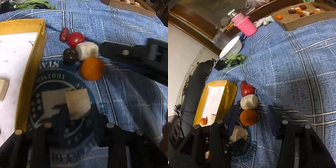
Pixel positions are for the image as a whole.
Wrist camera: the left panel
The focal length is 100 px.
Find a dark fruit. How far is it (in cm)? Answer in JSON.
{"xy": [70, 55], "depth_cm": 14.3}
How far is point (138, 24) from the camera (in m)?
0.243
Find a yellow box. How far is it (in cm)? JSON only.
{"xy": [31, 69], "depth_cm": 11.6}
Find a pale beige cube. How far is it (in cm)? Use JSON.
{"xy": [77, 103], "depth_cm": 10.6}
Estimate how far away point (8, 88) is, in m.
0.130
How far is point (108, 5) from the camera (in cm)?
25.7
